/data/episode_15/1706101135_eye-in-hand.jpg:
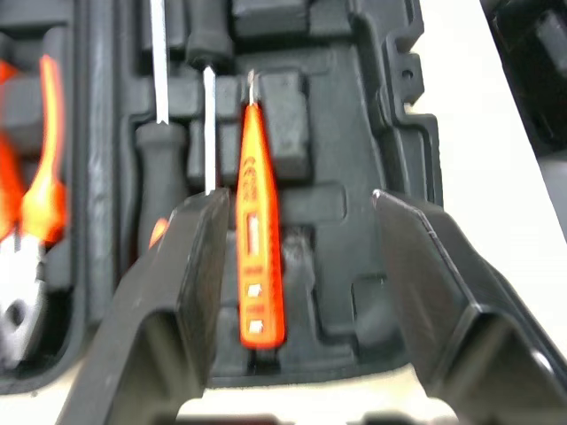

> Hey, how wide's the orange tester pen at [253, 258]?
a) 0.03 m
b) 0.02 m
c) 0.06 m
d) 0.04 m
b) 0.02 m
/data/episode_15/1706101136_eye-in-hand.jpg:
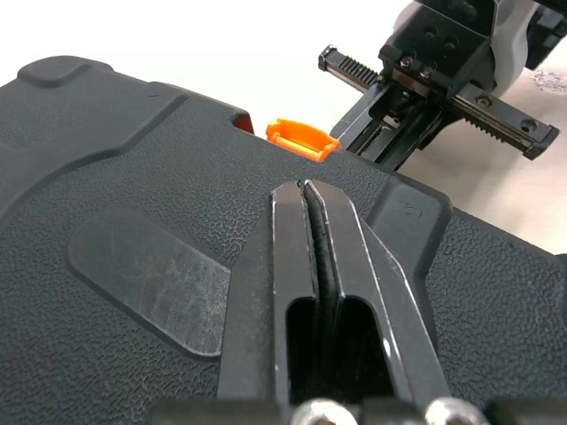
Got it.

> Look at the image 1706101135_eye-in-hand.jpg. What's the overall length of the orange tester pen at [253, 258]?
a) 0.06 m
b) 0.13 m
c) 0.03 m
b) 0.13 m
